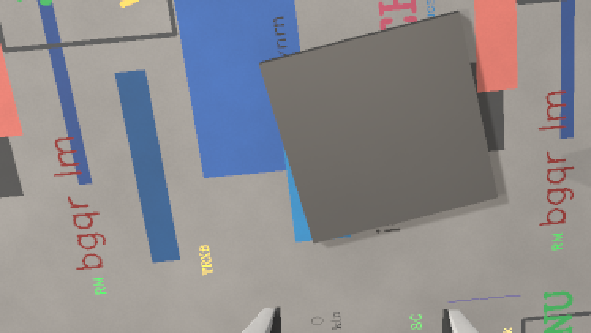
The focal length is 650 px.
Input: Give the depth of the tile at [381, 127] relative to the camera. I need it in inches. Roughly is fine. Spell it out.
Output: ten inches
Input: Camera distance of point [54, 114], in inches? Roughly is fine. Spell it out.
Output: eleven inches
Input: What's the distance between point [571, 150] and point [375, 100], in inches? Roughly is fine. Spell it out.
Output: three inches
